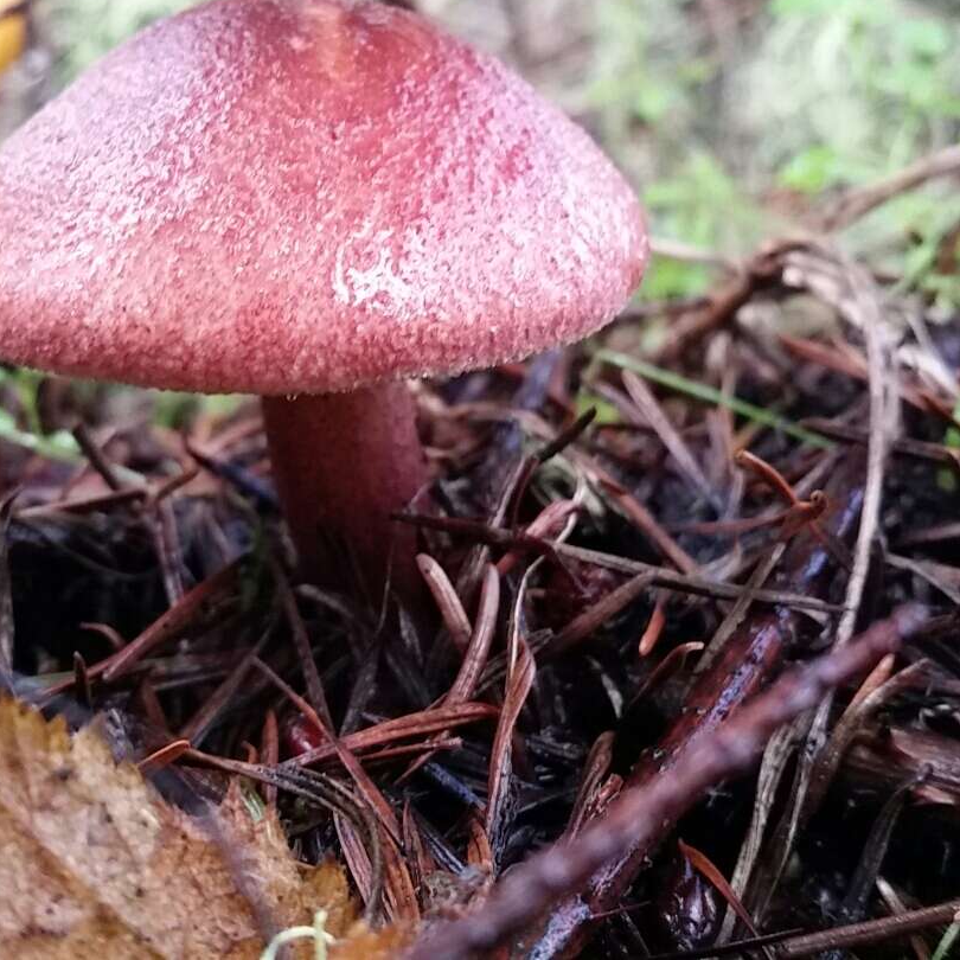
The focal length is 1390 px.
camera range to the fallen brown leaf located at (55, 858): 9.1 cm
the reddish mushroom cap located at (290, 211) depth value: 10.4 cm
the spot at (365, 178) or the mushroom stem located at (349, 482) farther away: The mushroom stem located at (349, 482)
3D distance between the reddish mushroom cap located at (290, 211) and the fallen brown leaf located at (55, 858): 4.8 cm
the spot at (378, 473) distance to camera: 13.3 cm
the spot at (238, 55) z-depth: 11.4 cm
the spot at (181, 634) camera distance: 12.8 cm
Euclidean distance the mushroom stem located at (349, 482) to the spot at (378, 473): 0.3 cm
